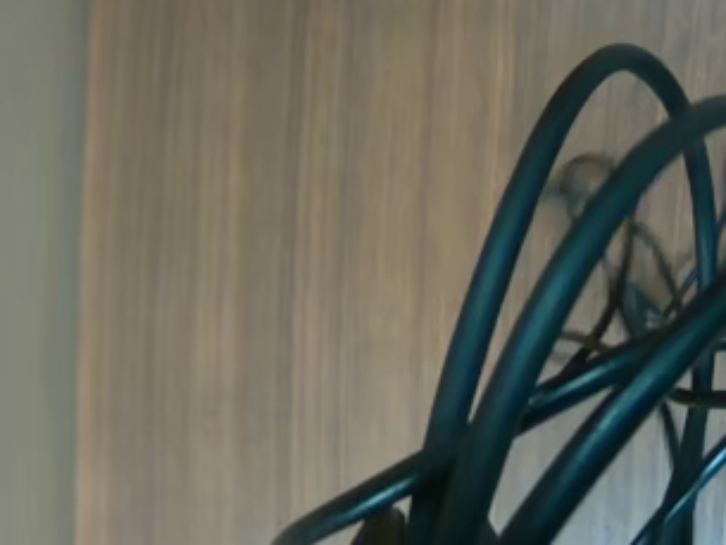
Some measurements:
**For this photo, is the spot at x=313, y=351 or the spot at x=505, y=17 closer to the camera?**
spot at x=505, y=17

**If I'm looking through this camera, how far away is the spot at x=693, y=515 in metres?**
0.372

**what depth is the spot at x=460, y=41 at
Answer in metres.**
0.448

**Would you say the spot at x=348, y=196 lies more than 0.2 metres from where the camera is?**
Yes.

**If I'm looking through this camera, how far away is the spot at x=191, y=484 in metres?**
0.585

**What's the straight distance from the spot at x=505, y=17 over to the spot at x=191, y=484 in metres?**
0.396

